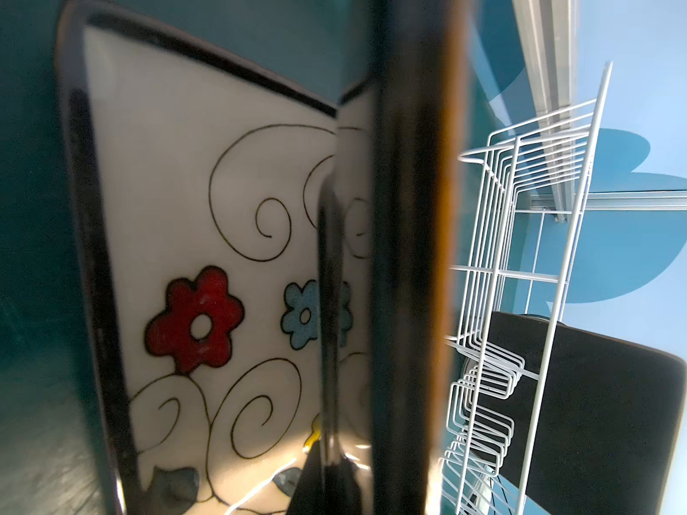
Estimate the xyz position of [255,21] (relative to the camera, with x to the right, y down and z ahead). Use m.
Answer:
(-0.036, -0.090, 0.129)

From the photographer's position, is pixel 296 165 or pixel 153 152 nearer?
pixel 153 152

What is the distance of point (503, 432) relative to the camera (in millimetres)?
370

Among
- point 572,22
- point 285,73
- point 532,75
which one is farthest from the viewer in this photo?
point 532,75

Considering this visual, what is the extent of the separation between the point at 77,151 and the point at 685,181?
0.93 metres

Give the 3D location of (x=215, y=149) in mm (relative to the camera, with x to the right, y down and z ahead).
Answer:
(-46, -35, 108)

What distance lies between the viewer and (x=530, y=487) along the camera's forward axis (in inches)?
13.19

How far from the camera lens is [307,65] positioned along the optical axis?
5.96 inches

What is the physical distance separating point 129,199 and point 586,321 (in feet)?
3.25

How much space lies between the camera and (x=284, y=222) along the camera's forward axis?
0.13 metres

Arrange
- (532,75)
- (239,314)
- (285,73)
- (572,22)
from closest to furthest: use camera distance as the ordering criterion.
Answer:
1. (239,314)
2. (285,73)
3. (572,22)
4. (532,75)

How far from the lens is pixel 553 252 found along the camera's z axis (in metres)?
0.80

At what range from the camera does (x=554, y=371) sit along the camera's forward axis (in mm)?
333

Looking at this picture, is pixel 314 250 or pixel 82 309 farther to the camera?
pixel 314 250

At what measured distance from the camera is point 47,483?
8.4cm

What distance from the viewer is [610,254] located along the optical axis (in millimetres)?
732

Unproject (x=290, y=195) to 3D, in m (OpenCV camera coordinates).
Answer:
(-0.024, -0.025, 0.134)

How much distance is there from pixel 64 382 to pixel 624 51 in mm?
476

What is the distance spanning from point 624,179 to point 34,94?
2.909ft

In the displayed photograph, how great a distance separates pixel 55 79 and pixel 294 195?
78 millimetres

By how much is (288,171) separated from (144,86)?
55 millimetres

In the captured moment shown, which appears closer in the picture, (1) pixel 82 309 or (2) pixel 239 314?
(1) pixel 82 309

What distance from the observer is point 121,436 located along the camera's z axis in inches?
3.57
